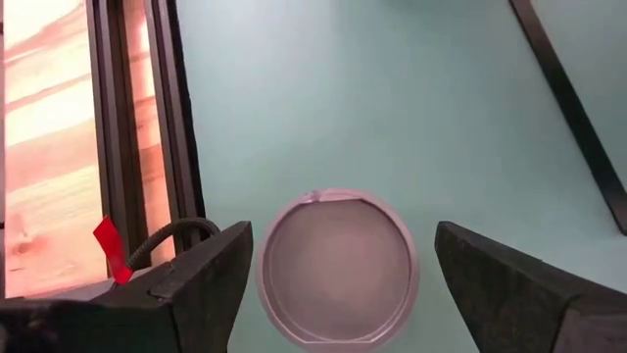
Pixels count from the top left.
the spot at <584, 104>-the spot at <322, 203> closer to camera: spot at <322, 203>
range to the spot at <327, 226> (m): 0.121
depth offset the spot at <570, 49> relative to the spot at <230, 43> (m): -0.044
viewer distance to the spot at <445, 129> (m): 0.202
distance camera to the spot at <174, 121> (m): 0.230
